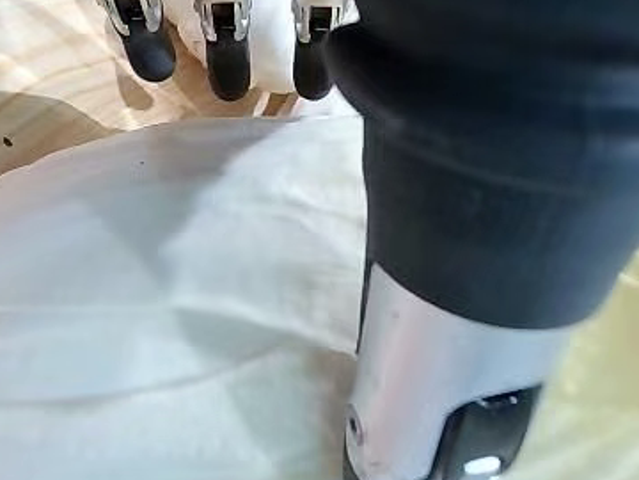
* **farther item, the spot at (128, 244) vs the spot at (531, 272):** the spot at (128, 244)
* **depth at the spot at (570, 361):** 11 centimetres
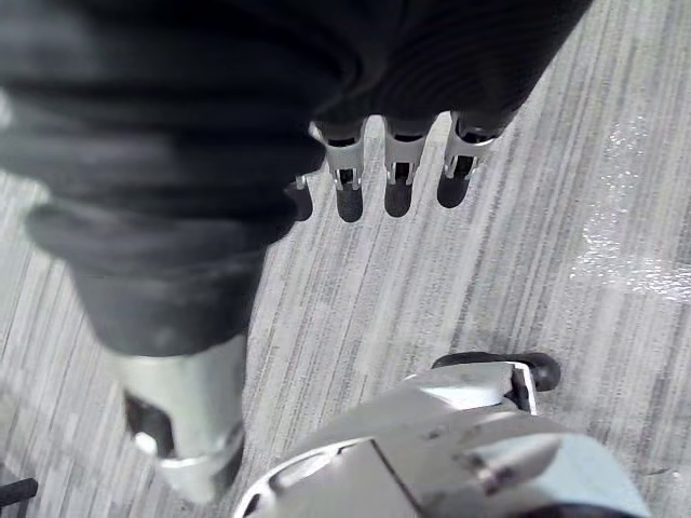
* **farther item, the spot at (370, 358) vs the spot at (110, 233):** the spot at (370, 358)
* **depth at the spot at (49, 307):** 109 centimetres
